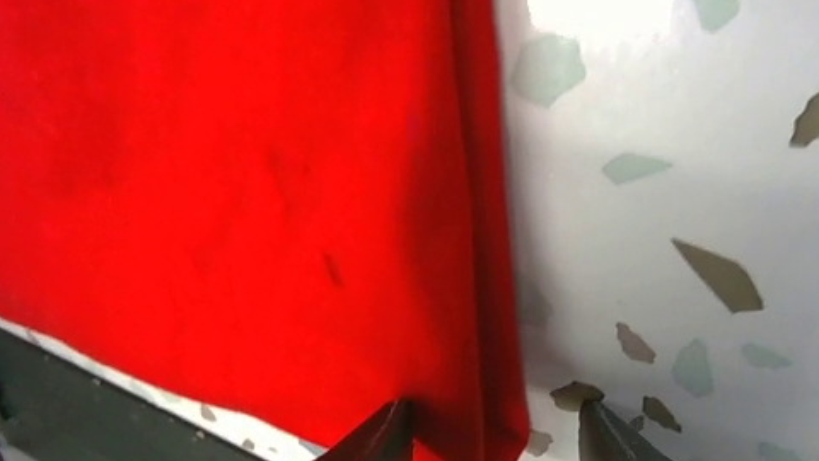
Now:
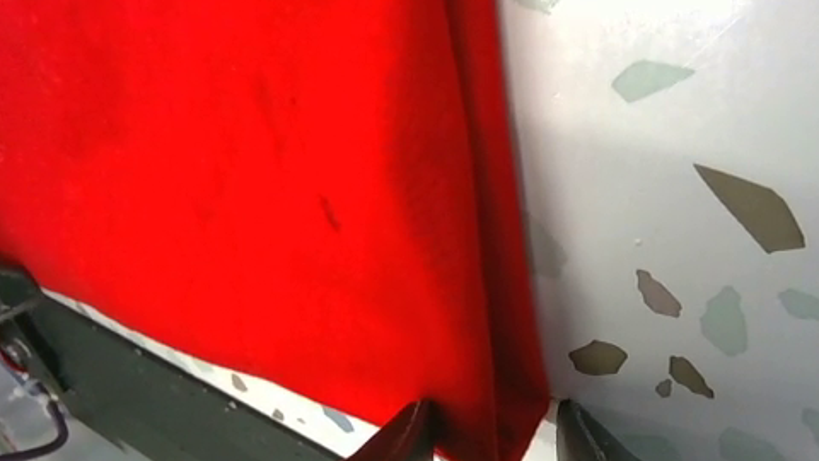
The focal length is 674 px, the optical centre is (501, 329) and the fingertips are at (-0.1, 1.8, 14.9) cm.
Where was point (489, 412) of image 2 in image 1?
[477, 434]
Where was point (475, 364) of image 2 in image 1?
[465, 393]
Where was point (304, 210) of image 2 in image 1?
[308, 264]
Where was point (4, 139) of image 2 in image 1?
out of view
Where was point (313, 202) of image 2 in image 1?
[314, 259]
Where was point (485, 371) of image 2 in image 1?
[474, 399]
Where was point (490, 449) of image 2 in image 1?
out of view
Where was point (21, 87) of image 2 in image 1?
[9, 134]
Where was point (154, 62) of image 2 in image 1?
[162, 123]
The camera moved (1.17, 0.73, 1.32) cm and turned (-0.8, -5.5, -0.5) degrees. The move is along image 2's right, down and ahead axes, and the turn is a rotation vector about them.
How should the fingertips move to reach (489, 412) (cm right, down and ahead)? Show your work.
Same point in image 1: (477, 434)
Lens distortion: small
With the camera's turn undone = (477, 434) rotated by (0.8, 5.5, 0.5) degrees = (541, 425)
Parallax in x = 541 − 489 = 52 px
Pixels from centre = 541 − 501 = 40 px
Depth = (focal length × move right − pixels from centre × move ahead) / parallax = (674 × 1.17 − 40 × 1.32) / 52 = (788.58 − 52.8) / 52 = 735.78 / 52 = 14.1 cm
Right of the camera = (x − centre x) × depth / focal length = (489 − 501) × 14.1 / 674 = -0.3 cm
Down from the camera = (y − centre y) × depth / focal length = (412 − 329) × 14.1 / 674 = 1.7 cm
Offset = (right, down, depth) − fingertips = (-0.3, 1.7, 14.1) − (-0.1, 1.8, 14.9) = (-0.2, -0.1, -0.8) cm
Between the fingers? yes
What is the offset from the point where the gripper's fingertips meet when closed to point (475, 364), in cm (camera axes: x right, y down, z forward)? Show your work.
Same point in image 1: (465, 393)
Lens distortion: small
With the camera's turn undone = (465, 393) rotated by (0.8, 5.5, 0.5) degrees = (529, 383)
Parallax in x = 529 − 475 = 54 px
Pixels from centre = 529 − 501 = 28 px
Depth = (focal length × move right − pixels from centre × move ahead) / parallax = (674 × 1.17 − 28 × 1.32) / 54 = (788.58 − 36.96) / 54 = 751.62 / 54 = 13.9 cm
Right of the camera = (x − centre x) × depth / focal length = (475 − 501) × 13.9 / 674 = -0.5 cm
Down from the camera = (y − centre y) × depth / focal length = (364 − 329) × 13.9 / 674 = 0.7 cm
Offset = (right, down, depth) − fingertips = (-0.5, 0.7, 13.9) − (-0.1, 1.8, 14.9) = (-0.4, -1.1, -1.0) cm
Between the fingers? maybe
